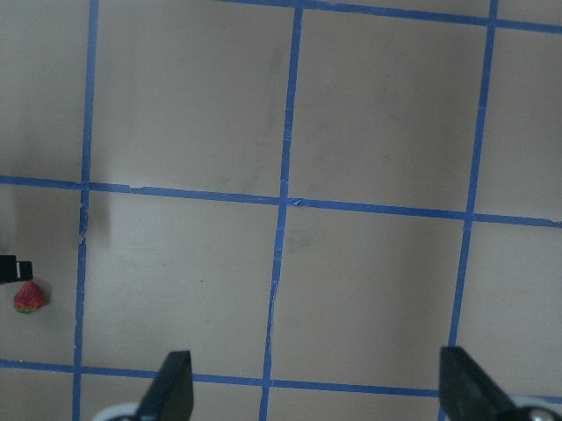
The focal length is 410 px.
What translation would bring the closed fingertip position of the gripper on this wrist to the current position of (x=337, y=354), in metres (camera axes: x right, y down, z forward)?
(0.060, 0.129, 0.372)

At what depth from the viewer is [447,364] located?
13.9 centimetres

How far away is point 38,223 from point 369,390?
474 mm

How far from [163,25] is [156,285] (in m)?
0.317

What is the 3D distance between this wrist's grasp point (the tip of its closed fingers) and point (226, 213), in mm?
362

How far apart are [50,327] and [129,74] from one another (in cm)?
33.3

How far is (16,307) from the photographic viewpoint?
495mm

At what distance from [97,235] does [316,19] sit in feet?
1.234

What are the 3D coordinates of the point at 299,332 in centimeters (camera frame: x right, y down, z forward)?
(2.3, 15.7, 52.8)

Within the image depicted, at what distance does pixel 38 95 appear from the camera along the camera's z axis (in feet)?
1.600

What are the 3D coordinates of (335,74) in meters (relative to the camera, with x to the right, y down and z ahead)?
(0.065, -0.167, 0.494)

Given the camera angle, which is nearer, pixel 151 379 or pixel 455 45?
pixel 455 45

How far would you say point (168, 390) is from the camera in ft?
0.387

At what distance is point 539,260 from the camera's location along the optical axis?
525 mm

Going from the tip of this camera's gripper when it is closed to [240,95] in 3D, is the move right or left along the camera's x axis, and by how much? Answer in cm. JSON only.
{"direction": "left", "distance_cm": 6.3}

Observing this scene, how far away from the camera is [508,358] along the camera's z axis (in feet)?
1.766

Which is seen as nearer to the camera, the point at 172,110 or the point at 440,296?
the point at 172,110

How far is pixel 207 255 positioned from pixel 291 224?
11.3cm

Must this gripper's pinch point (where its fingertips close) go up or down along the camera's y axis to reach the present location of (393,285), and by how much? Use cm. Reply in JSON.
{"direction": "down", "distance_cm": 3.7}

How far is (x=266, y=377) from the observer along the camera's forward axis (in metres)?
0.533

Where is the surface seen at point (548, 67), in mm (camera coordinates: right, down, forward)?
(327, -177, 498)

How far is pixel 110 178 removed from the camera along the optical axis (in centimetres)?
50.0

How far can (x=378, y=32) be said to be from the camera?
49.0 centimetres

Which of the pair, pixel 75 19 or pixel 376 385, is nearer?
pixel 75 19

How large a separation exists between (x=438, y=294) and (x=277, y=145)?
0.282 metres
